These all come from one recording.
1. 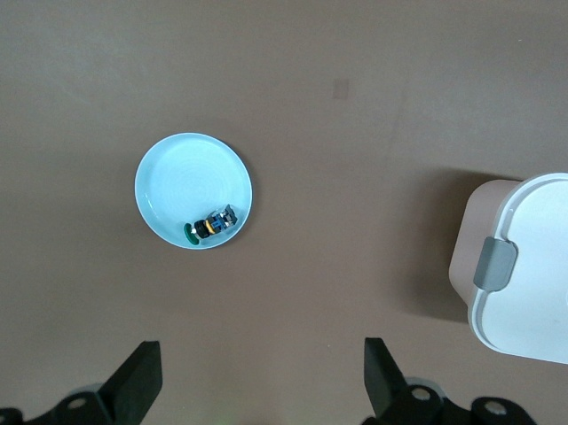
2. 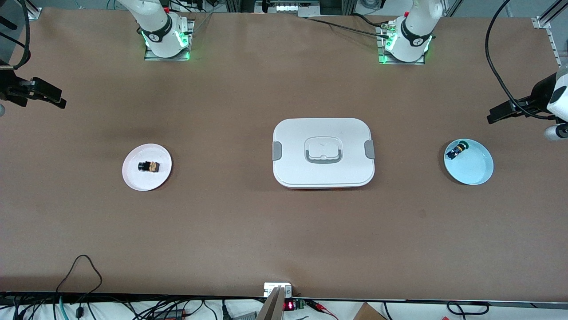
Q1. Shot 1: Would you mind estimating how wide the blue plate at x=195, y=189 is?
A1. 18.5 cm

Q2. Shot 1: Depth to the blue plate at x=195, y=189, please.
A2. 55.0 cm

